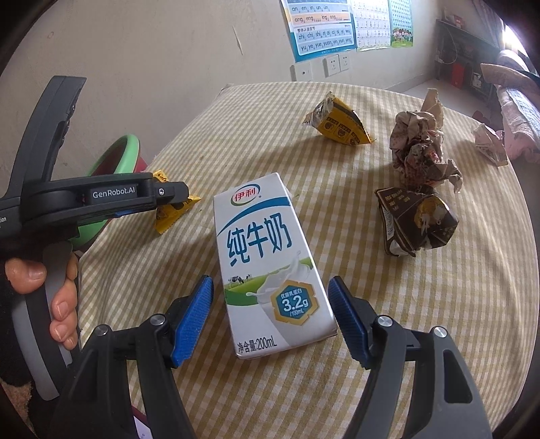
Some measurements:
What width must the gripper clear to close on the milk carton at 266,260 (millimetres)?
About 51 millimetres, judging by the image.
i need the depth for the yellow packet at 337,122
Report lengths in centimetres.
About 18.1 centimetres from the camera.
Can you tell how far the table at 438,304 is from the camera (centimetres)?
Looks like 10.3 centimetres.
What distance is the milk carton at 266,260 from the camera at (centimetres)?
Its depth is about 11.0 centimetres.
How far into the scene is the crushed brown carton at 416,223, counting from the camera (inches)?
The crushed brown carton at 416,223 sits about 4.1 inches away.
